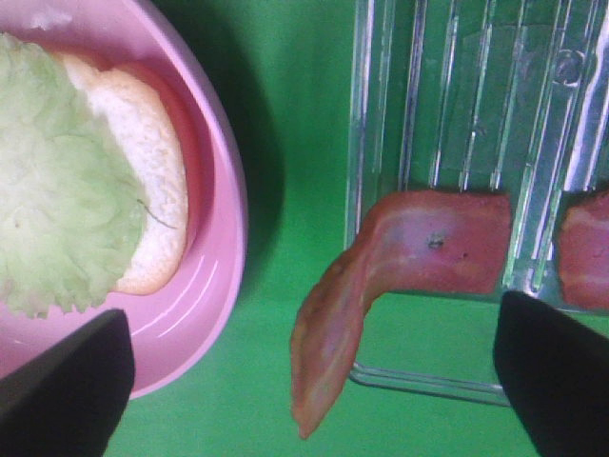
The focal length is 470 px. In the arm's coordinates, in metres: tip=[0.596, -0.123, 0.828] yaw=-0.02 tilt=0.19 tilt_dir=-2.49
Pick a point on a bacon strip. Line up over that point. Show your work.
Bacon strip: pixel (423, 240)
Where the gripper would land: (305, 335)
Error right in the image ≈ 0.038 m
Error up in the image ≈ -0.012 m (as if seen from straight overhead; perspective puts the point's pixel above the landing spot)
Image right, in the arm's axes = (cos(yaw), sin(yaw)) = (cos(-0.02), sin(-0.02)) = (1.000, -0.020)
Image up, in the arm's axes = (-sin(yaw), cos(yaw)) = (0.020, 1.000)
Move = error right · image right + error up · image up = 0.038 · (1.000, -0.020) + (-0.012) · (0.020, 1.000) = (0.038, -0.013) m
Target = tip + move = (0.596, -0.123) + (0.038, -0.013) = (0.634, -0.136) m
Length of the move = √(0.038² + (-0.013)²) = 0.040 m
Lined up to begin with (within 0.02 m)? 0.040 ≥ 0.02, so no
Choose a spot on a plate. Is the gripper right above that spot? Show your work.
Plate: pixel (176, 323)
Where the gripper would land: (305, 335)
Error right in the image ≈ -0.066 m
Error up in the image ≈ -0.062 m (as if seen from straight overhead; perspective puts the point's pixel above the landing spot)
Image right, in the arm's axes = (cos(yaw), sin(yaw)) = (cos(-0.02), sin(-0.02)) = (1.000, -0.020)
Image up, in the arm's axes = (-sin(yaw), cos(yaw)) = (0.020, 1.000)
Move = error right · image right + error up · image up = -0.066 · (1.000, -0.020) + (-0.062) · (0.020, 1.000) = (-0.067, -0.061) m
Target = tip + move = (0.596, -0.123) + (-0.067, -0.061) = (0.529, -0.184) m
Length of the move = √((-0.067)² + (-0.061)²) = 0.091 m
Lined up (within 0.02 m)? 0.091 ≥ 0.02, so no
